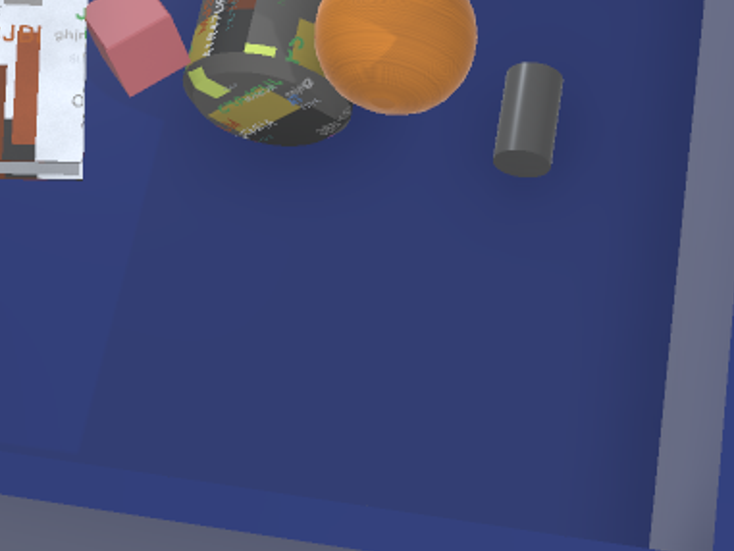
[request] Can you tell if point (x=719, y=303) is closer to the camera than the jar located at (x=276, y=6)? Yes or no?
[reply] yes
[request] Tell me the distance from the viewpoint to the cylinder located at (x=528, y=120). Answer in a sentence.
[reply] The cylinder located at (x=528, y=120) lies at roughly 61.6 centimetres from the camera.
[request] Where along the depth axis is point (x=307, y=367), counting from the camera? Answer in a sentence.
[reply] Point (x=307, y=367) sits 60.8 centimetres from the camera.
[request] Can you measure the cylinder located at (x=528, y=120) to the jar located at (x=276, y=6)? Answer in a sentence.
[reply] The distance of the cylinder located at (x=528, y=120) from the jar located at (x=276, y=6) is about 12.4 centimetres.
